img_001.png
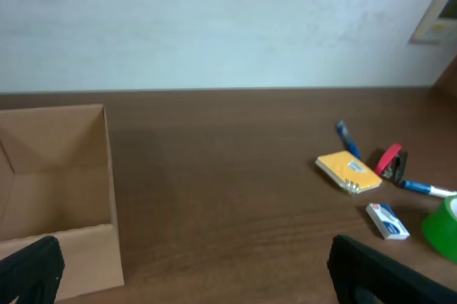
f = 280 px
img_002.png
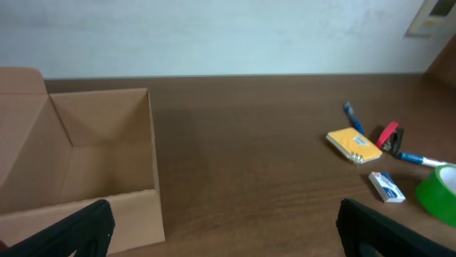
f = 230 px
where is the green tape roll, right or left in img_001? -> right
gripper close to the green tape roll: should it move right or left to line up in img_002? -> right
